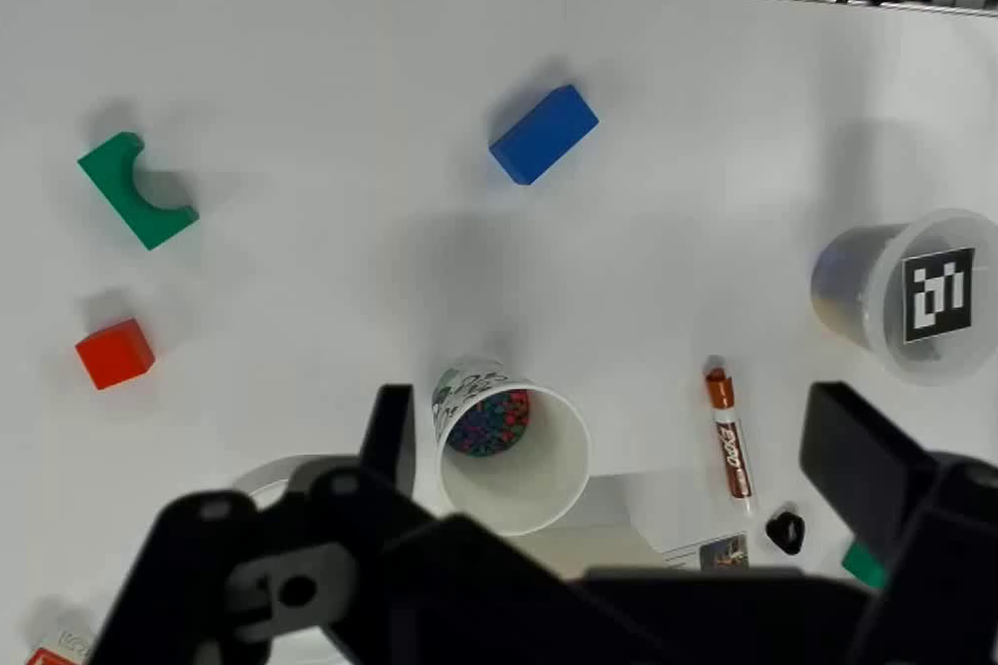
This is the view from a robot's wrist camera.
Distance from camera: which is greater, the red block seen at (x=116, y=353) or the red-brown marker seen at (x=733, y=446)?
The red-brown marker.
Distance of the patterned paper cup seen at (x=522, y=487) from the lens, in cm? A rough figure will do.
Around 45 centimeters.
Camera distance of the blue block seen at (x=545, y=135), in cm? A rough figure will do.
Around 44 centimeters.
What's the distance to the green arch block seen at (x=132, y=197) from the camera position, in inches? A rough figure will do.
Around 17 inches.
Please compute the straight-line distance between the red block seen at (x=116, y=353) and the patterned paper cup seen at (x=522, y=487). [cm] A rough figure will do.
Around 26 centimeters.
